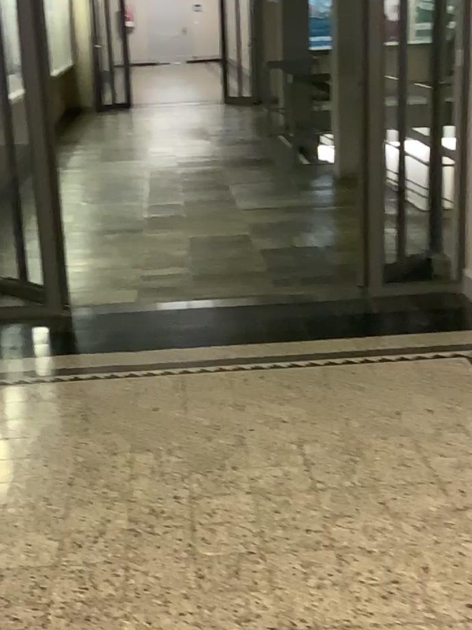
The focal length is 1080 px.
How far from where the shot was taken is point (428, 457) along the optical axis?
146 inches

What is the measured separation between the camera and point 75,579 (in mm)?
2974

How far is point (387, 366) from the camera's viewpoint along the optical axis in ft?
15.2

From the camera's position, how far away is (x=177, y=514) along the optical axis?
335cm

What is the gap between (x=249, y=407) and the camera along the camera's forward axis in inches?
167

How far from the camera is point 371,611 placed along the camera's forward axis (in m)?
2.77

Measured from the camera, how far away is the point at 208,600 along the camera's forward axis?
285 centimetres

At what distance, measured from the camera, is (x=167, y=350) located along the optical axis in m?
4.91
